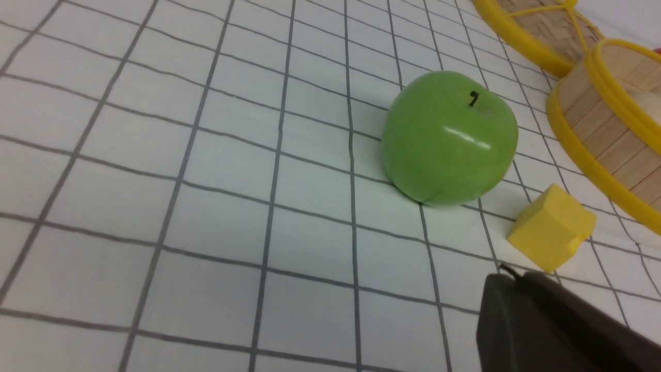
Q1. Which is further into the scene, the spot at column 230, row 144 or the spot at column 590, row 292?
[A] the spot at column 230, row 144
[B] the spot at column 590, row 292
A1. [B] the spot at column 590, row 292

Q2. Along the viewing direction, how far away is the spot at column 562, row 264?
[A] 31.0 cm
[B] 7.5 cm
[C] 3.7 cm
[D] 15.3 cm
A2. [A] 31.0 cm

Q3. How far away from the viewer does the spot at column 23, row 299 sit?
[A] 8.5 cm
[B] 16.9 cm
[C] 33.7 cm
[D] 4.2 cm
A3. [B] 16.9 cm

